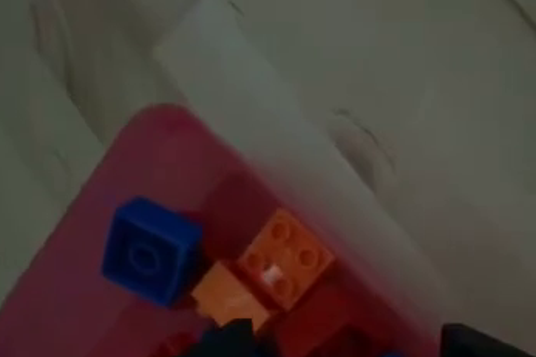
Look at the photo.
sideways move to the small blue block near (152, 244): left 7.3 cm
